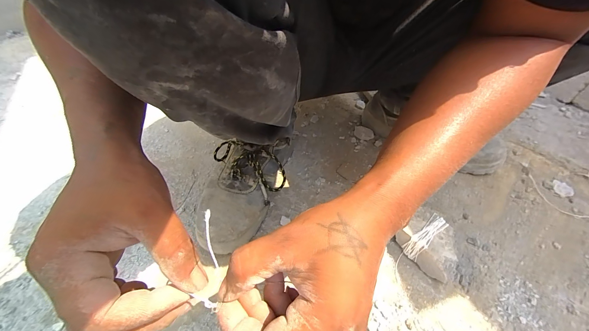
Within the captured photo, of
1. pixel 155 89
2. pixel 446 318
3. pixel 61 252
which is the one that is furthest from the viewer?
pixel 446 318

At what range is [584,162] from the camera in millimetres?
501

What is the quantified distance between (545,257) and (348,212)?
16.64 inches

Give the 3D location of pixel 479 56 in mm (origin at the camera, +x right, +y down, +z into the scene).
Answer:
(143, -84, 192)

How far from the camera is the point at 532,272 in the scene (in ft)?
1.184

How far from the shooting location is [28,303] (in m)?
0.337

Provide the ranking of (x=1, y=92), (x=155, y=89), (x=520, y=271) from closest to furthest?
(x=155, y=89) < (x=520, y=271) < (x=1, y=92)

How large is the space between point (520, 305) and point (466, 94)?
33.2 centimetres

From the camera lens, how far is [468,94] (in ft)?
0.606

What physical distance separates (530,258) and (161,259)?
1.631 feet

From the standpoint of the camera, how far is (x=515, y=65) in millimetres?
182

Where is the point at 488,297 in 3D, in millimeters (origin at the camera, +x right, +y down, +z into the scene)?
(264, 179, 339)

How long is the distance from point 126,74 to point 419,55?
320mm

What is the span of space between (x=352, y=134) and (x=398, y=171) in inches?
15.41

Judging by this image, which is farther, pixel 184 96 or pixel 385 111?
pixel 385 111

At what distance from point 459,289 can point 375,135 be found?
1.035ft

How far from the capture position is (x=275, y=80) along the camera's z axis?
0.174m

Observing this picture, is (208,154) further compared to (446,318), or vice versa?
(208,154)

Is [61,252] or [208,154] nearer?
[61,252]

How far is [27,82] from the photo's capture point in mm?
727

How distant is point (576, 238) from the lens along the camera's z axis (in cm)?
39.7

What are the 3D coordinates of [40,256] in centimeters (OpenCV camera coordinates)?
(-12.3, 4.4, 12.0)

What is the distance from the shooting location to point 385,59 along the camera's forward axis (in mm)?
334
